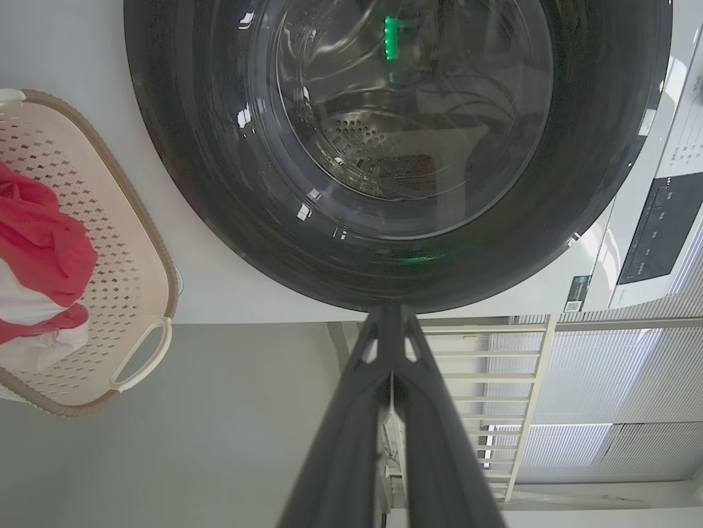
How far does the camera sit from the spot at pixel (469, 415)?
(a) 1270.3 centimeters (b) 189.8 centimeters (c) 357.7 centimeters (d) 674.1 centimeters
b

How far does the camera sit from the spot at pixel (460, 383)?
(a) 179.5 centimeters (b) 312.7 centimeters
a

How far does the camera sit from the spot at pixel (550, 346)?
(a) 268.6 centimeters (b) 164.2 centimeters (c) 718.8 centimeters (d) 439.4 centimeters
b

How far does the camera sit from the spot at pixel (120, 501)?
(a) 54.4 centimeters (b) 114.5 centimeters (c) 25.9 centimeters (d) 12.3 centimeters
a

